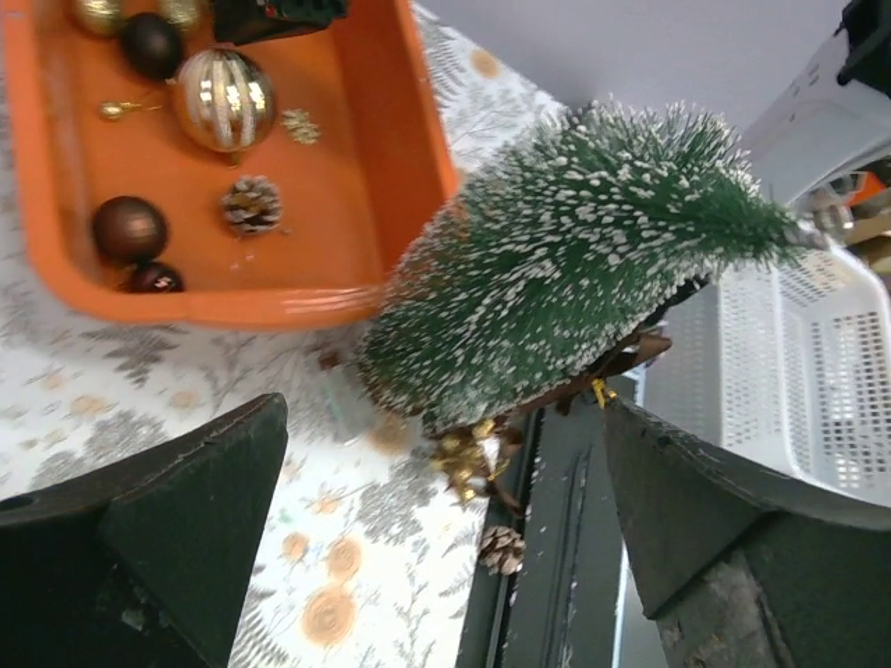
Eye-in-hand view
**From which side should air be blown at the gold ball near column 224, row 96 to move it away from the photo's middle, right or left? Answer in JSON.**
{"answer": "right"}

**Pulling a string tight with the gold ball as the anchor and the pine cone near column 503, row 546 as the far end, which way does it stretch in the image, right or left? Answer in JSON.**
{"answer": "right"}

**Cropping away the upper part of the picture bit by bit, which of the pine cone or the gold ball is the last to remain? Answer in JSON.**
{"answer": "the pine cone"}

